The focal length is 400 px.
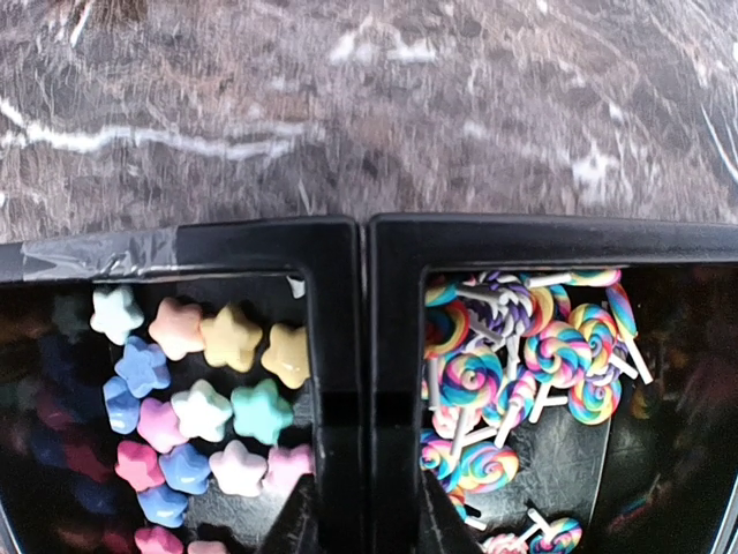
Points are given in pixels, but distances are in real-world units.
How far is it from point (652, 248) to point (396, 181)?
0.097m

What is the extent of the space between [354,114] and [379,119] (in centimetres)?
1.0

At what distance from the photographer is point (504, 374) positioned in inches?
5.10

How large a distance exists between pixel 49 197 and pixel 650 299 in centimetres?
26.2

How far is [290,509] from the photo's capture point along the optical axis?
0.240 feet

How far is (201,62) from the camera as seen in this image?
0.145 metres

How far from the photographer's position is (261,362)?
0.139m

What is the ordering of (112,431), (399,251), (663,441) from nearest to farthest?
(399,251), (663,441), (112,431)

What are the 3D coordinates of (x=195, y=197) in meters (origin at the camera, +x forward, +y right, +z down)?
(0.147, -0.065, -0.032)

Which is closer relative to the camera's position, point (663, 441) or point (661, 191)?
point (663, 441)

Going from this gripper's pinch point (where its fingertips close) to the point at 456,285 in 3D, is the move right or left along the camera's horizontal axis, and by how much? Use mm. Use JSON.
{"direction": "right", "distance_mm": 27}

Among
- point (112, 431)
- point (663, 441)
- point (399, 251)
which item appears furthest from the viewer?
point (112, 431)

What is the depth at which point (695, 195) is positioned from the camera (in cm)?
14.5

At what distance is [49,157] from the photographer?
147mm

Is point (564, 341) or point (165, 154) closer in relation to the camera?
point (564, 341)

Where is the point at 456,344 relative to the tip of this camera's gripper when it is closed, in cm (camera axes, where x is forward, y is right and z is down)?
(2.8, 2.8, -3.3)

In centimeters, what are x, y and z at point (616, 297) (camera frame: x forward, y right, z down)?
(12.2, 9.3, 0.7)

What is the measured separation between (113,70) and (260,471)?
0.190 m

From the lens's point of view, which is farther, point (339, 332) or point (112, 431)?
point (112, 431)

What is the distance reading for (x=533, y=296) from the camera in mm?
124

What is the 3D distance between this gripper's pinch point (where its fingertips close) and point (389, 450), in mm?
33

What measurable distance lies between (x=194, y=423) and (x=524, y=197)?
15.4 centimetres

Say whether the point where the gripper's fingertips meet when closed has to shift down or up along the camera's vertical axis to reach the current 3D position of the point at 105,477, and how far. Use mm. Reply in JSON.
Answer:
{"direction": "down", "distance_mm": 30}

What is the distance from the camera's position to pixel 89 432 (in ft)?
0.412

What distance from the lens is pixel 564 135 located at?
0.145 meters

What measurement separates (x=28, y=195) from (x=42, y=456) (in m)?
0.127

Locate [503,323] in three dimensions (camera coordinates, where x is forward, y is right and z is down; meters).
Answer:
(0.124, 0.047, 0.015)
